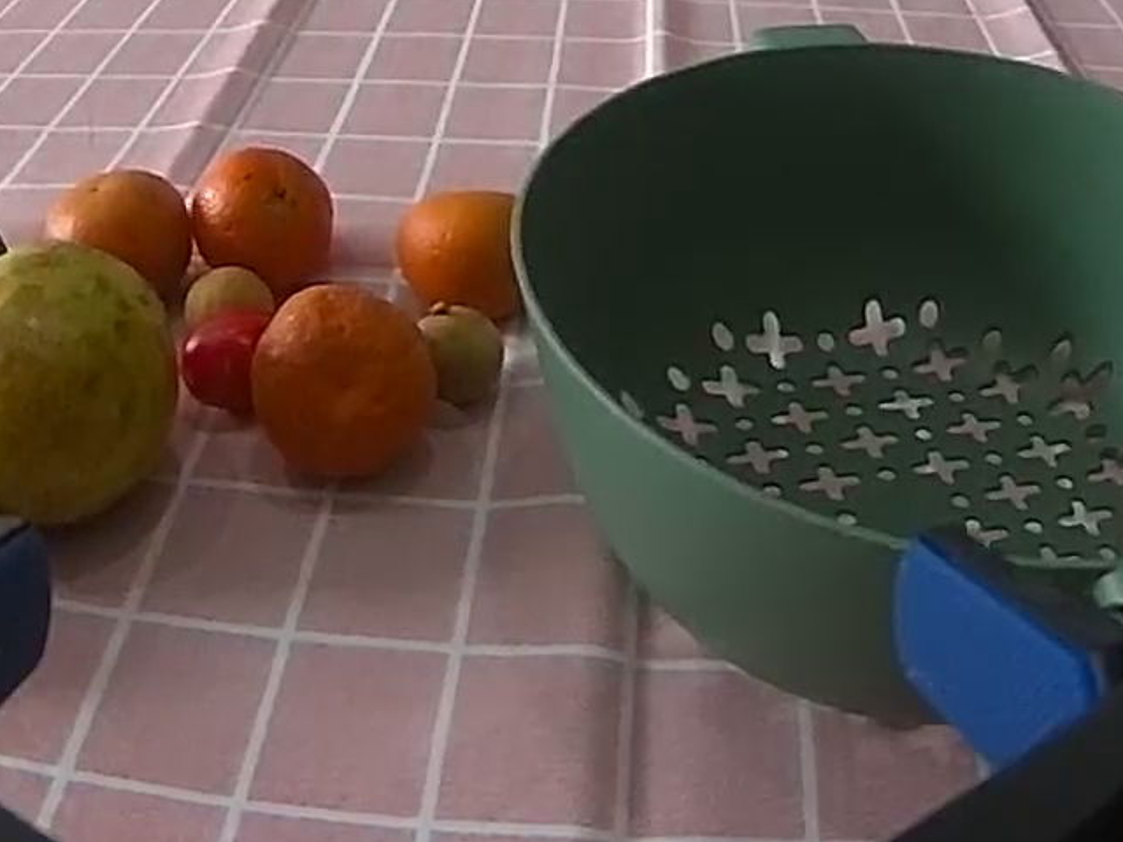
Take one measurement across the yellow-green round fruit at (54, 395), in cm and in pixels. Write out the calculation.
Actual size ≈ 6.5 cm
Edges: (24, 250), (81, 519)
Size in the image = √((81 - 24)² + (519 - 250)²) = 275 px
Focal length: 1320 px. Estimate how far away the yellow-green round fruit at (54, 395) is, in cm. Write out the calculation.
Distance from the camera = focal length × actual size / size in the image = 1320 × 6.5 / 275 = 31.2 cm
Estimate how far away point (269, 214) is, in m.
0.379
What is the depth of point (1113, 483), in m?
0.311
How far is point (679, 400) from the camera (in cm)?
34.4
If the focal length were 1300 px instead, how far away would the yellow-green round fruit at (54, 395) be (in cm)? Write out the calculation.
Distance from the camera = focal length × actual size / size in the image = 1300 × 6.5 / 275 = 30.7 cm
